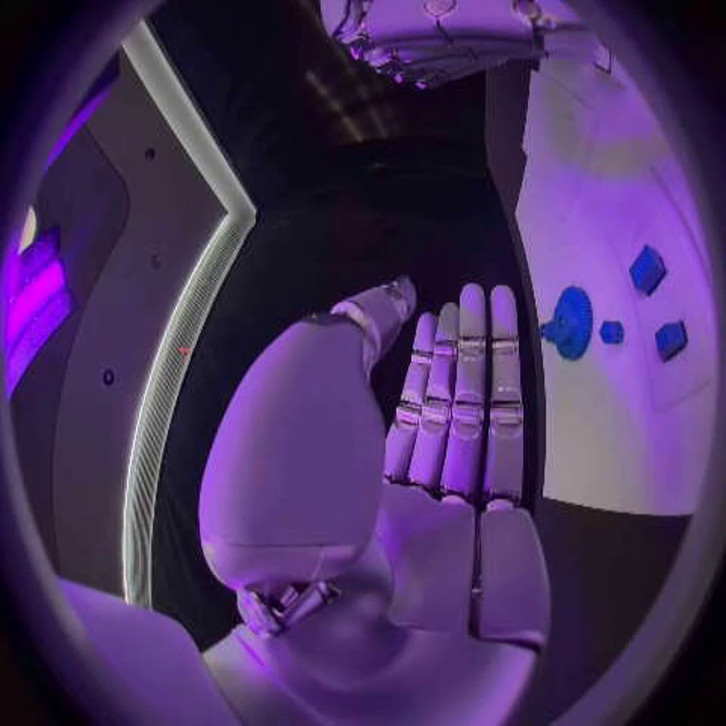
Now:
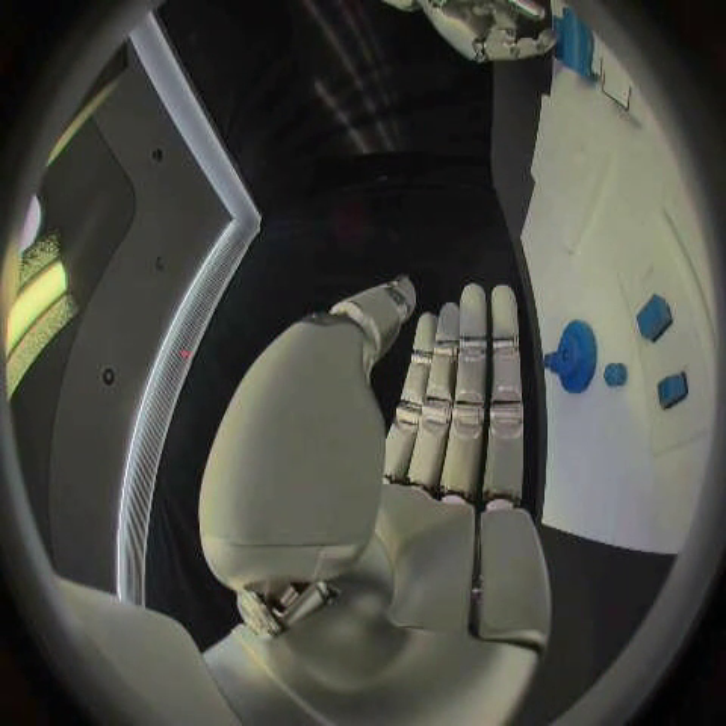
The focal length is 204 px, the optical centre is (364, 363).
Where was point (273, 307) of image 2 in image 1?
[270, 298]
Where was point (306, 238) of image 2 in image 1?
[301, 228]
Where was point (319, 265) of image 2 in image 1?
[316, 254]
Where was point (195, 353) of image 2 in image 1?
[194, 349]
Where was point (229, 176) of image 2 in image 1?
[222, 171]
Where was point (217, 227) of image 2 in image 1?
[212, 222]
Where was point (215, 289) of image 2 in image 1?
[212, 284]
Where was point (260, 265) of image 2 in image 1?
[257, 258]
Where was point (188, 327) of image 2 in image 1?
[186, 324]
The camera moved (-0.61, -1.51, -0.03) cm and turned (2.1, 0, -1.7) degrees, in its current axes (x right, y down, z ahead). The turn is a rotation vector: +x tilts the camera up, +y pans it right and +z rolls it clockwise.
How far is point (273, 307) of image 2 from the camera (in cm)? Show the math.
Match in image 1: (270, 298)
Lens distortion: too large to triangulate
Depth by eye ≈ 93.1 cm
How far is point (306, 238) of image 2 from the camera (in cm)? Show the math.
Match in image 1: (301, 228)
Lens distortion: too large to triangulate
Depth by eye ≈ 105.5 cm
